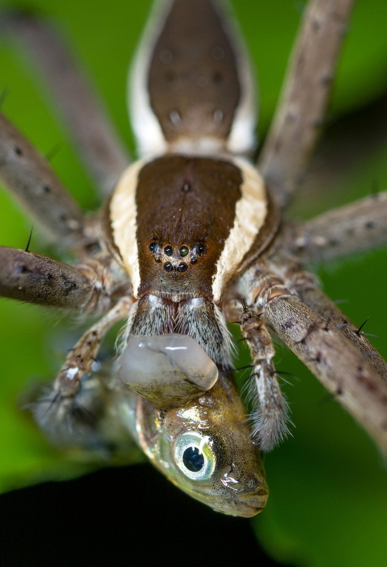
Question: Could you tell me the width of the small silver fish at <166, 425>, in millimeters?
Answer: 6 millimeters.

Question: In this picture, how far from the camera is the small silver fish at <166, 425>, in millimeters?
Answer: 41 millimeters.

